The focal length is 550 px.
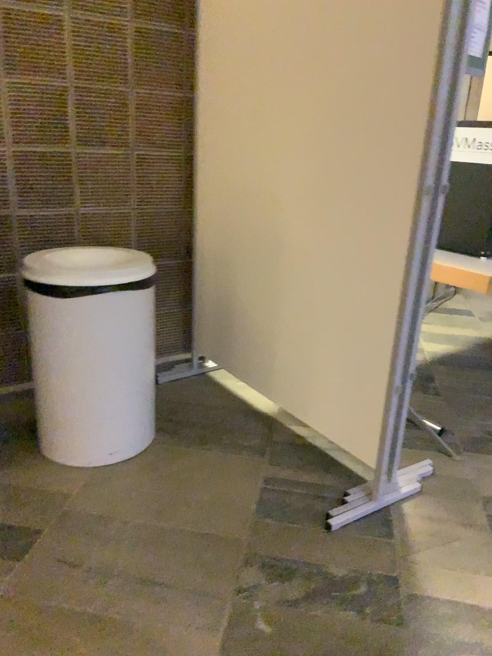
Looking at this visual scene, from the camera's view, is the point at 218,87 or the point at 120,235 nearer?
the point at 218,87

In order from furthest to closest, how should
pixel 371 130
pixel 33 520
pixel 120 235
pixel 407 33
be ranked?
pixel 120 235 → pixel 33 520 → pixel 371 130 → pixel 407 33

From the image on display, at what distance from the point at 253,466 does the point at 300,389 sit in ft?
1.10

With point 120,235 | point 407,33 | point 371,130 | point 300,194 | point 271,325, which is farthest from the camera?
point 120,235

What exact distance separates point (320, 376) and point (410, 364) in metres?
0.32

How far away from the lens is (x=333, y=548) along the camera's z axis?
1.65 metres

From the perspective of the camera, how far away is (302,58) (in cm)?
178

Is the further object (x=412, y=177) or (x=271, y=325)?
(x=271, y=325)

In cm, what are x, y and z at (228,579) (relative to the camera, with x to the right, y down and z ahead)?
(-5, 72, 151)

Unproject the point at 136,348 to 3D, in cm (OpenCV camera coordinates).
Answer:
(-39, 10, 195)

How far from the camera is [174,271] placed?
108 inches

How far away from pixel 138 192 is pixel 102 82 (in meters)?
0.47

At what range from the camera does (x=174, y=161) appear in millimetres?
2543

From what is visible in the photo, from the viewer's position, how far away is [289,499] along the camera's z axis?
1859 mm

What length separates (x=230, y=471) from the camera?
6.58ft

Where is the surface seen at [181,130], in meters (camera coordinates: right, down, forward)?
(-0.29, -0.88, 2.52)

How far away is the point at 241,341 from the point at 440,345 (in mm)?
1565

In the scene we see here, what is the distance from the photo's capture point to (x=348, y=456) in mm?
1952

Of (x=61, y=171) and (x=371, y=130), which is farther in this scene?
(x=61, y=171)

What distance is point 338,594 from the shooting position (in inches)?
58.2

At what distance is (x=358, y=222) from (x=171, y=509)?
1.10 metres

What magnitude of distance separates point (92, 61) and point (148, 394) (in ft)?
4.46

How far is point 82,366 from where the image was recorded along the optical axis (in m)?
1.86
